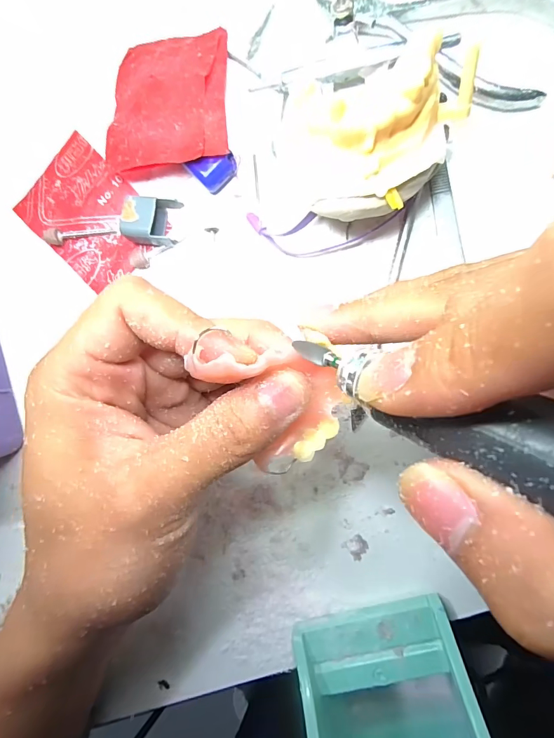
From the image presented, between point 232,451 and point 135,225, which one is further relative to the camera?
point 135,225

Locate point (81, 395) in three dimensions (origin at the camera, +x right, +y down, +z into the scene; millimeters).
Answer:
(-60, 8, 116)

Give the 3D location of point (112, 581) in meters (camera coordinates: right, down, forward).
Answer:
(-0.045, 0.058, 0.103)

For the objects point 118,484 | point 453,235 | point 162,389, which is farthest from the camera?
point 453,235

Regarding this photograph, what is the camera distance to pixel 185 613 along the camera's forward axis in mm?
213

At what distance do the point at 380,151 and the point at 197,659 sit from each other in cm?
26.9

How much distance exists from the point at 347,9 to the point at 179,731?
34.29 inches

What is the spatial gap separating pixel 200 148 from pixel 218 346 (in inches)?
5.25

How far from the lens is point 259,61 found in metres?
0.206

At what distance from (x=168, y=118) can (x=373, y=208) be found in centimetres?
12.2

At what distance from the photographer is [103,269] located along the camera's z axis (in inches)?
8.65

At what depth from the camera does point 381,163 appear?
0.481 feet

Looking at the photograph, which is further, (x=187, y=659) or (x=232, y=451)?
(x=187, y=659)

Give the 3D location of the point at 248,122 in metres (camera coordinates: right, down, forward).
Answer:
(-0.015, -0.132, 0.203)

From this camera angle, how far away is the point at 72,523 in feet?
0.346

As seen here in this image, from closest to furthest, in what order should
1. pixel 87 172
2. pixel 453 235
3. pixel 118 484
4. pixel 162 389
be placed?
pixel 118 484 → pixel 162 389 → pixel 453 235 → pixel 87 172

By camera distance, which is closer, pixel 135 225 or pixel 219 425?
pixel 219 425

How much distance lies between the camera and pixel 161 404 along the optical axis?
143 millimetres

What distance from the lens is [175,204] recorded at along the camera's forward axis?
204 millimetres

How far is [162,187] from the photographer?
21.6 centimetres

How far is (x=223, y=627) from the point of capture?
0.210 m

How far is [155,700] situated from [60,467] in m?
0.188
